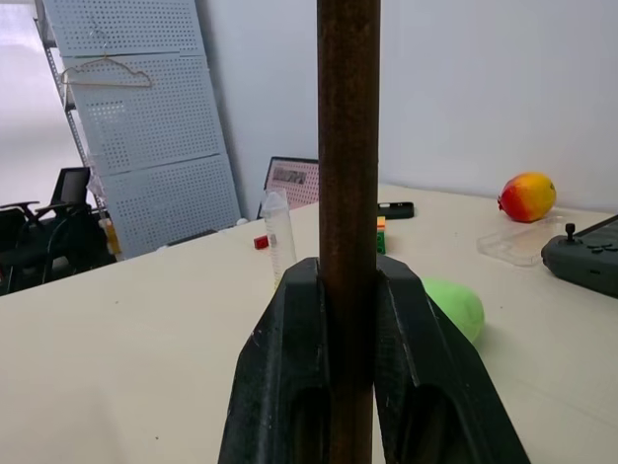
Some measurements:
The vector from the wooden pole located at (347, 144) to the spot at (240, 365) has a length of 2 inches.
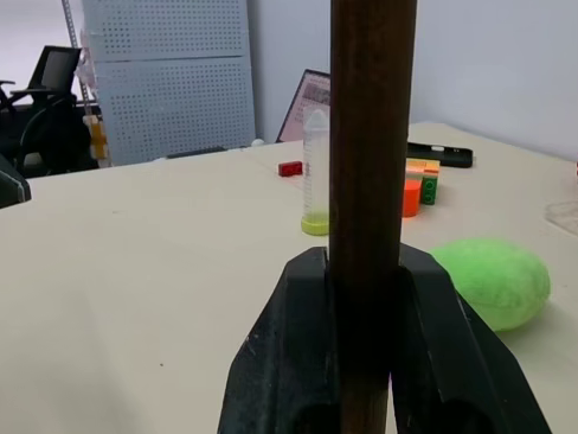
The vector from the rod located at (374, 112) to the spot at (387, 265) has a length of 1 inch.
